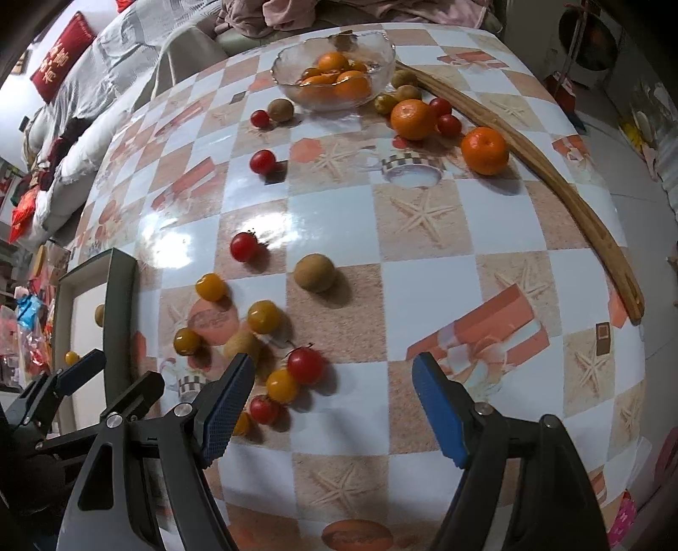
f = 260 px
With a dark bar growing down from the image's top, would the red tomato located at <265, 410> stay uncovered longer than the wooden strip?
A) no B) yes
B
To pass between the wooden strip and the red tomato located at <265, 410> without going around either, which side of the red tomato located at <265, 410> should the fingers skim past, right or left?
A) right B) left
A
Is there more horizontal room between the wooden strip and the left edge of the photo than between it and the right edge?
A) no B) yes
B
